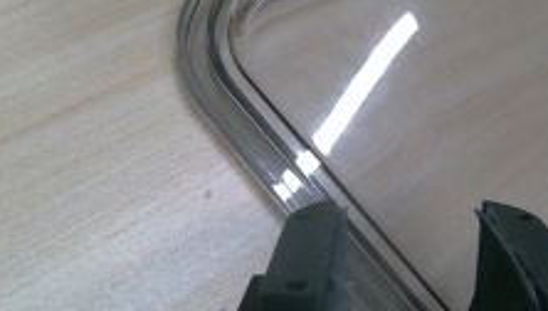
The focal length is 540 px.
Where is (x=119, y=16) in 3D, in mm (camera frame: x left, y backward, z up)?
(35, -135, 32)

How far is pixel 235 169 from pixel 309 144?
0.74 inches

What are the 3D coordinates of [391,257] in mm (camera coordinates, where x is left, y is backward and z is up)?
(-27, -117, -23)

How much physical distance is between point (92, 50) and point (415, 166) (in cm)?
7.9

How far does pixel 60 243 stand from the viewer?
4.23 inches

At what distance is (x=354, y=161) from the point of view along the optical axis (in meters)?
0.13

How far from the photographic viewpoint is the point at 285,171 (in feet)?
0.41

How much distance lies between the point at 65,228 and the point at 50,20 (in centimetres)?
4.9

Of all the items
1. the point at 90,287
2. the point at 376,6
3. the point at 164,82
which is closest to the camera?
the point at 90,287

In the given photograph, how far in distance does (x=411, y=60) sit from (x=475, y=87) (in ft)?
0.07

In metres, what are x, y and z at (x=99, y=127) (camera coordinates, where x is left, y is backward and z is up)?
(0.036, -0.121, 0.006)

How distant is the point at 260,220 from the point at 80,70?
5.1 centimetres

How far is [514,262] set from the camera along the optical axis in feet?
0.23

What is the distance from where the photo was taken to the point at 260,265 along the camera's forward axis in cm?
11.2

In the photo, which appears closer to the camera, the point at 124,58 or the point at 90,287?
the point at 90,287

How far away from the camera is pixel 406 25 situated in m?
0.15

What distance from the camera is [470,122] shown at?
141 millimetres

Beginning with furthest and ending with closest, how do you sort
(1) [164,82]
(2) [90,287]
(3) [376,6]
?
(3) [376,6] → (1) [164,82] → (2) [90,287]

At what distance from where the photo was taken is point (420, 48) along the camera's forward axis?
150 mm

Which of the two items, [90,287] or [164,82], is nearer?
[90,287]

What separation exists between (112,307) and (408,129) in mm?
80

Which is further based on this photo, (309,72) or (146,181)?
(309,72)

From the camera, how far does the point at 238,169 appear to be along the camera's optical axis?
12.2cm
